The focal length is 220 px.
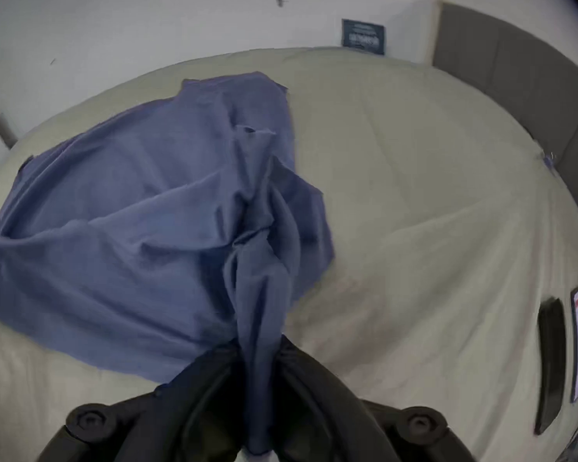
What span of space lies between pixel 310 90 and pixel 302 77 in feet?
0.245

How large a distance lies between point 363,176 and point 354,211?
0.145ft

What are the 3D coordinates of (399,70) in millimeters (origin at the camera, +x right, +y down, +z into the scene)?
(299, -411, 431)

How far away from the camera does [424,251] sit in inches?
6.12

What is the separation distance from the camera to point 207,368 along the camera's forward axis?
67mm

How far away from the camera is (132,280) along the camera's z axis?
0.135 meters

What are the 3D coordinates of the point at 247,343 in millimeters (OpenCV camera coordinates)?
(-18, 51, 91)

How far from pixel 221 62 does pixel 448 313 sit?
70.5 centimetres

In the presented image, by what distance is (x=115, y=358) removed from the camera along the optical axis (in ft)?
0.363

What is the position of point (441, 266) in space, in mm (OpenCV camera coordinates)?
(122, 27, 149)

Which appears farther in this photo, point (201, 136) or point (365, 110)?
point (365, 110)

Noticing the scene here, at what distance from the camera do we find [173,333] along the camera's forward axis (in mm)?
122

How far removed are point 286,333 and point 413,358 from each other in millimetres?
88

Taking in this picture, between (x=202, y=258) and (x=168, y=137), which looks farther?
(x=168, y=137)

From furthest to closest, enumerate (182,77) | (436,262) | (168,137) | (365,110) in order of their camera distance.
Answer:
(182,77) > (365,110) > (168,137) > (436,262)

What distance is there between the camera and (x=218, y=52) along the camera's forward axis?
0.602m

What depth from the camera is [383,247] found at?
0.516 feet

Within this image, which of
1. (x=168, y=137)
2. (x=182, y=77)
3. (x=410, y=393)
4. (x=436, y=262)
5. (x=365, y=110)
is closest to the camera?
(x=410, y=393)

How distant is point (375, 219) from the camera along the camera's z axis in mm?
170

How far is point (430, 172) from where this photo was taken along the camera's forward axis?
7.96 inches

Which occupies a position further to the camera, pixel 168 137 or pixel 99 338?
pixel 168 137

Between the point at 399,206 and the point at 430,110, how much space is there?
0.257 m

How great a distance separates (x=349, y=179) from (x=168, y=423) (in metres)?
0.202
